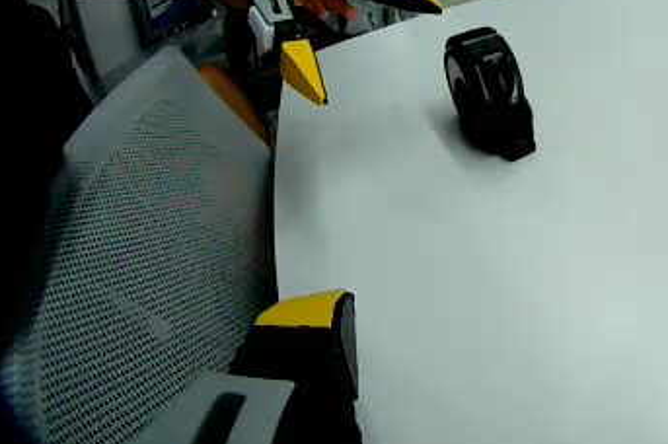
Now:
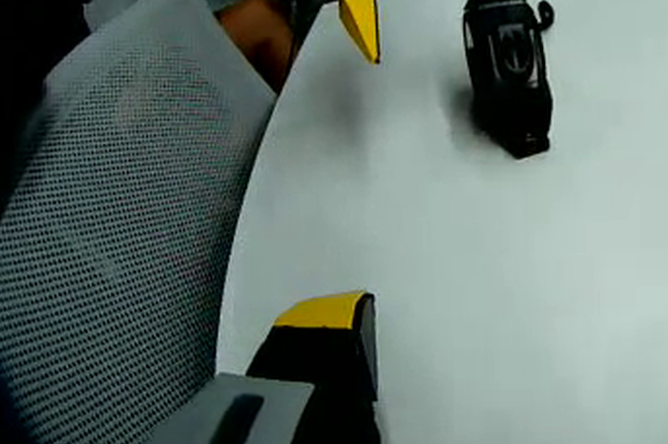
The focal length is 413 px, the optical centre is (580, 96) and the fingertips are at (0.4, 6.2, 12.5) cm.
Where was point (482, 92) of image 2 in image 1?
[468, 114]
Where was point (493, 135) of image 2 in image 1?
[483, 147]
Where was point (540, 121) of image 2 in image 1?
[525, 128]
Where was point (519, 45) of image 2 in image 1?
[503, 69]
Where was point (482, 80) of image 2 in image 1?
[468, 104]
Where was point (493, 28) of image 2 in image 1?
[479, 58]
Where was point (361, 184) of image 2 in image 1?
[372, 211]
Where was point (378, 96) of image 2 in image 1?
[371, 131]
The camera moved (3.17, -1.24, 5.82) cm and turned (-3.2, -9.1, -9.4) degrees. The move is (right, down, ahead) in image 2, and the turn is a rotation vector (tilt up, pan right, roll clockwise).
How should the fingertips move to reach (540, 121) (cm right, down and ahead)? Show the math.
In image 1: (525, 128)
Lens distortion: small
Corrected for the turn = (525, 128) rotated by (3.2, 9.1, 9.4) degrees = (588, 101)
Disparity in x = 588 - 540 = 48 px
Pixels from centre = 588 - 580 = 8 px
Depth = (focal length · move right - pixels from centre · move ahead) / disparity = (413 · 3.17 - 8 · 5.82) / 48 = (1309.21 - 46.56) / 48 = 1262.65 / 48 = 26.3 cm
Right of the camera = (x - centre x) · depth / focal length = (540 - 580) · 26.3 / 413 = -2.5 cm
Down from the camera = (y - centre y) · depth / focal length = (121 - 96) · 26.3 / 413 = 1.6 cm
Offset = (right, down, depth) - fingertips = (-2.5, 1.6, 26.3) - (0.4, 6.2, 12.5) = (-2.9, -4.6, 13.8) cm
Between the fingers? no
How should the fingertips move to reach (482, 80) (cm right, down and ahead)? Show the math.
In image 1: (468, 104)
Lens distortion: small
Corrected for the turn = (468, 104) rotated by (3.2, 9.1, 9.4) degrees = (538, 68)
Disparity in x = 538 - 482 = 56 px
Pixels from centre = 538 - 580 = -42 px
Depth = (focal length · move right - pixels from centre · move ahead) / disparity = (413 · 3.17 - (-42) · 5.82) / 56 = (1309.21 - (-244.44)) / 56 = 1553.65 / 56 = 27.7 cm
Right of the camera = (x - centre x) · depth / focal length = (482 - 580) · 27.7 / 413 = -6.6 cm
Down from the camera = (y - centre y) · depth / focal length = (80 - 96) · 27.7 / 413 = -1.1 cm
Offset = (right, down, depth) - fingertips = (-6.6, -1.1, 27.7) - (0.4, 6.2, 12.5) = (-7.0, -7.3, 15.2) cm
Between the fingers? no
